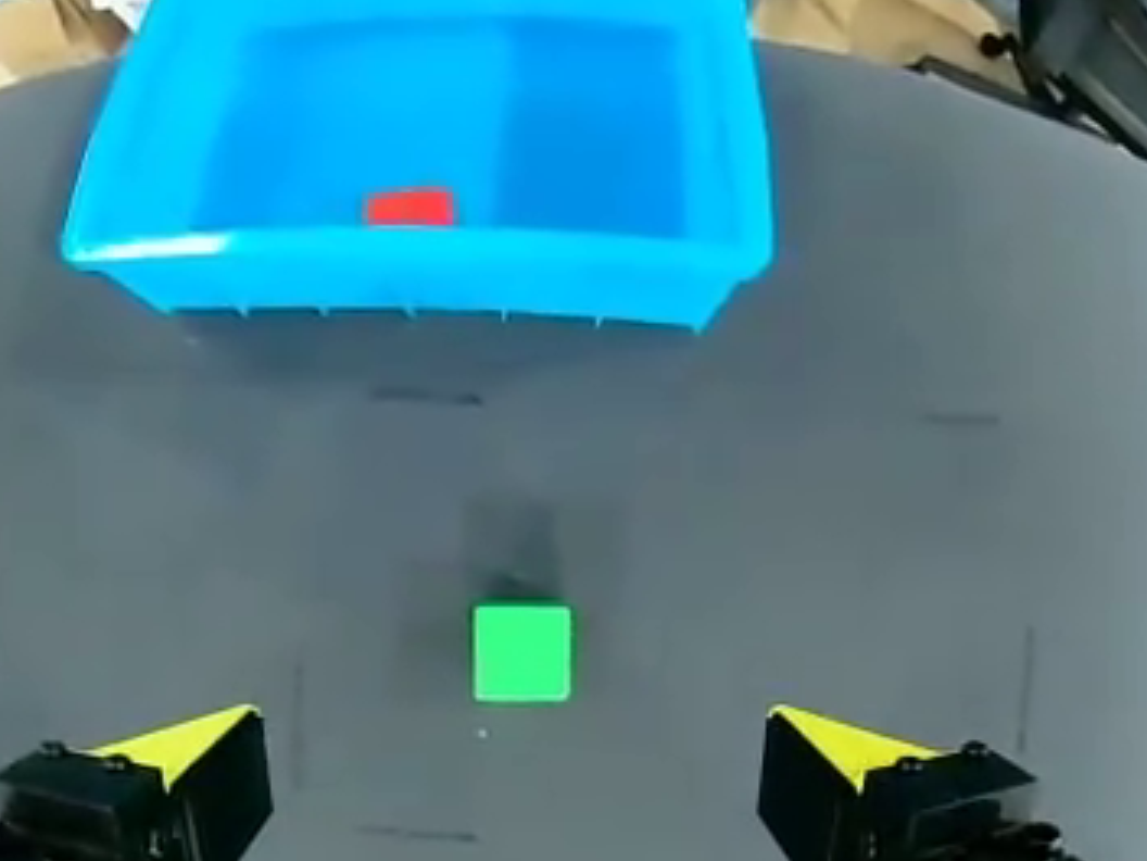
gripper opening for the green cube located at 522,650: 2.9 cm
d(the red cube located at 412,207, the blue plastic box located at 425,295): 3.1 cm
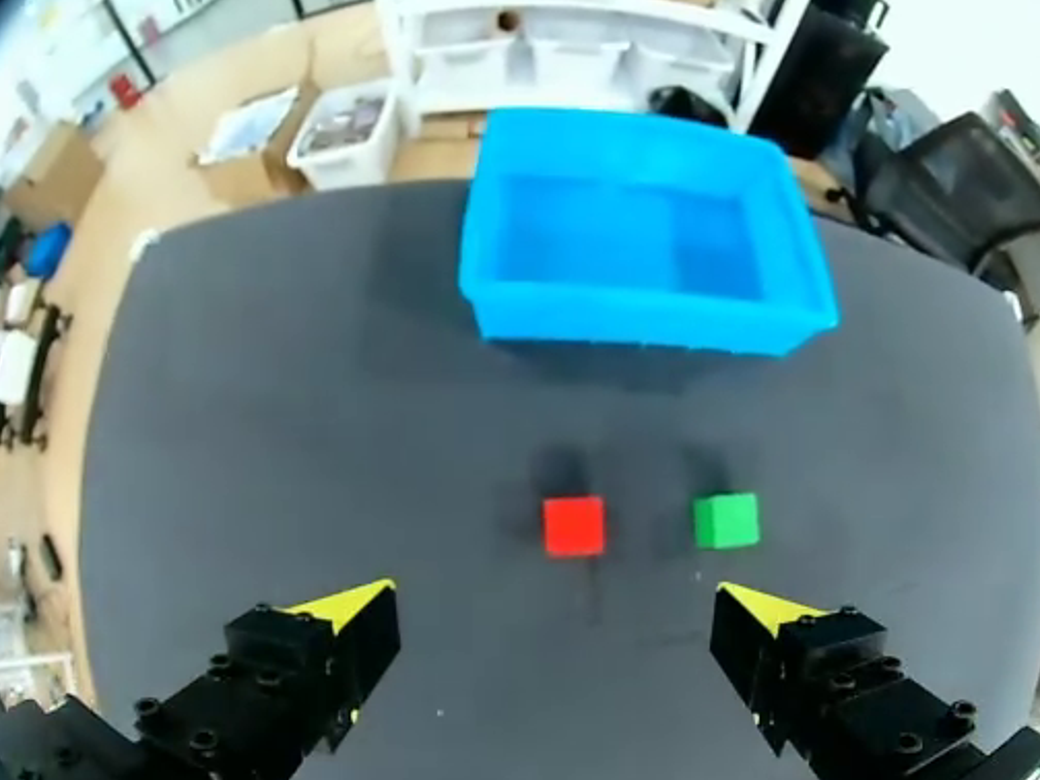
gripper opening for the red cube located at 574,525: 3.3 cm
d(the red cube located at 574,525, the green cube located at 725,523): 8.9 cm
